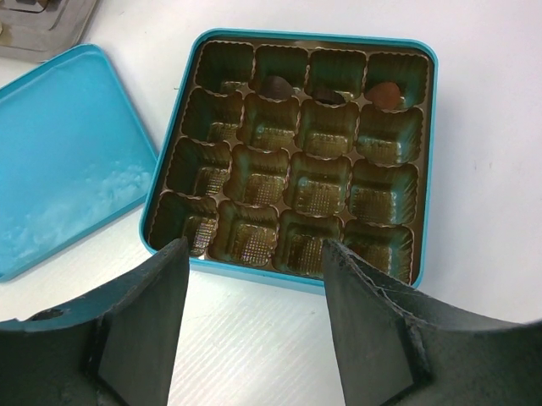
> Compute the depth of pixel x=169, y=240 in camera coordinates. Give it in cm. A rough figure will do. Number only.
26
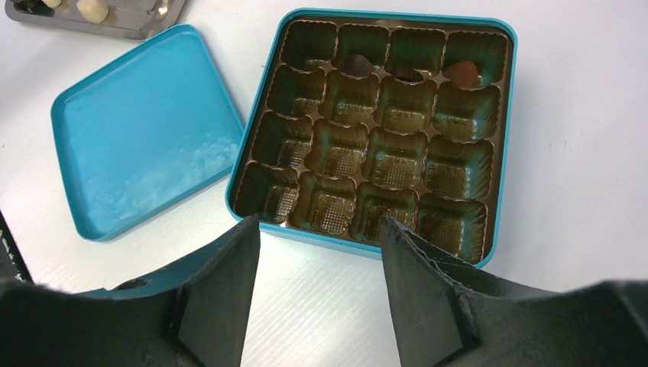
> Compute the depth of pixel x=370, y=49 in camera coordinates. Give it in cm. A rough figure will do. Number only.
28
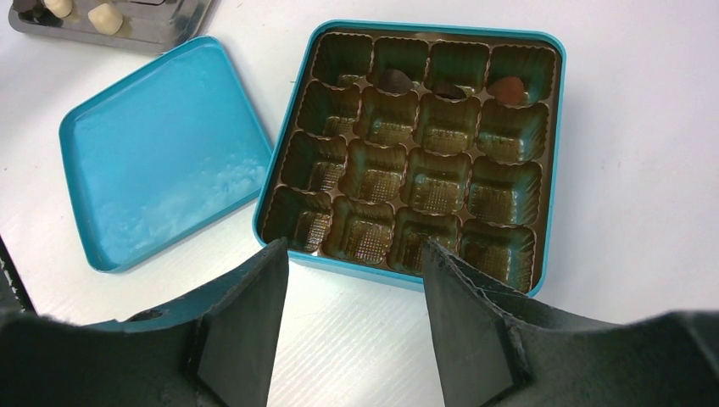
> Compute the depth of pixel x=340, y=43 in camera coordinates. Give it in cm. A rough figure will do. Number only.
29
